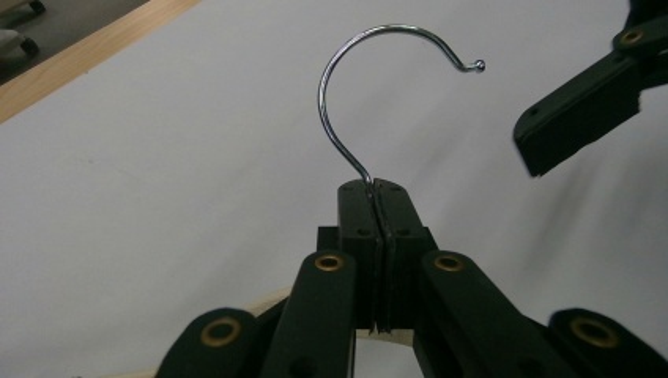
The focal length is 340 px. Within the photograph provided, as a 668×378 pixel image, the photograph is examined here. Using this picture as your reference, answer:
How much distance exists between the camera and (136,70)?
0.29 m

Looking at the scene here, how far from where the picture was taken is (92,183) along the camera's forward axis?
0.743 ft

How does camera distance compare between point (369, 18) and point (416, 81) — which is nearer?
point (416, 81)

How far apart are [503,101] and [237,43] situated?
22.2 centimetres

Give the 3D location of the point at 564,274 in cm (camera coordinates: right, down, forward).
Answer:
(11.5, 4.3, 16.9)

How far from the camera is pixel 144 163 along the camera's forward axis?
0.23 m

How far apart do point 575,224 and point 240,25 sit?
303 millimetres

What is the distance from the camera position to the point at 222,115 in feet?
0.82

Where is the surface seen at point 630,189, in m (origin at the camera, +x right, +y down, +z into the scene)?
(0.166, 0.000, 0.190)

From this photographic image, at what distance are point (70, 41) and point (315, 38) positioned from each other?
5.503ft

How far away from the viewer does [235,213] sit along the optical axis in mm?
205

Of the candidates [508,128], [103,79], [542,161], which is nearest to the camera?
[542,161]

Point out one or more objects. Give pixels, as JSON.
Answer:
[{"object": "hook", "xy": [323, 92]}]

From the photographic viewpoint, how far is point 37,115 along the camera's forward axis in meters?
0.27

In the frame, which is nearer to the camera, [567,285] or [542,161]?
[542,161]

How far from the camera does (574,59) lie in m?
0.25

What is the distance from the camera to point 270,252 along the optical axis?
0.19 metres

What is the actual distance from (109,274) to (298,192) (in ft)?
0.38
